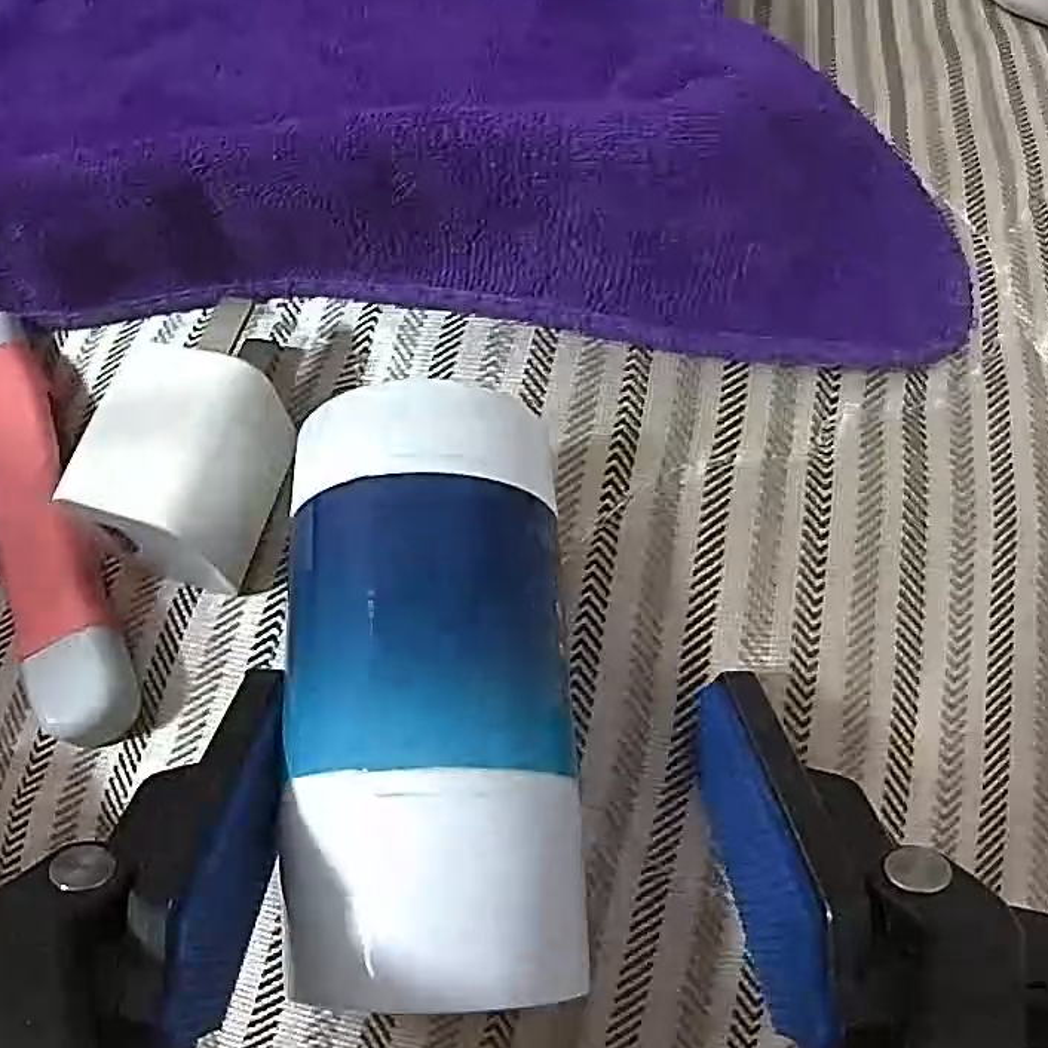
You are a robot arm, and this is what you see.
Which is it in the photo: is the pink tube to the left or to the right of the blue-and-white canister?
Left
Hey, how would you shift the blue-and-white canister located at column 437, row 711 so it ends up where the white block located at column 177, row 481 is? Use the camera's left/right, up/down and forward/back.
3.8 cm left, 2.4 cm up, 2.5 cm forward
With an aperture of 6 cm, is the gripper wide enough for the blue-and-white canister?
Yes
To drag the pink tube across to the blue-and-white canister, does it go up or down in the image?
Down
